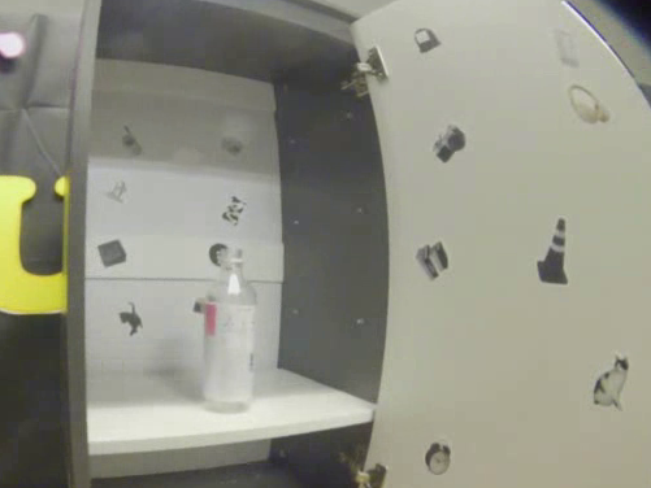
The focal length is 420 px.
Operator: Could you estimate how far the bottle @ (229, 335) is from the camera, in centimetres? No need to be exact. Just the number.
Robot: 45
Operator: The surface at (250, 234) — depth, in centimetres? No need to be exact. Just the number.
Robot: 74
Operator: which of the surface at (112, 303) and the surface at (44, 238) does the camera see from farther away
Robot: surface at (44, 238)
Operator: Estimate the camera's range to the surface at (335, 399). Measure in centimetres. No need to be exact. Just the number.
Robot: 54
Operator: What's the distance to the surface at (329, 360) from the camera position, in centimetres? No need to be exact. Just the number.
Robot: 62
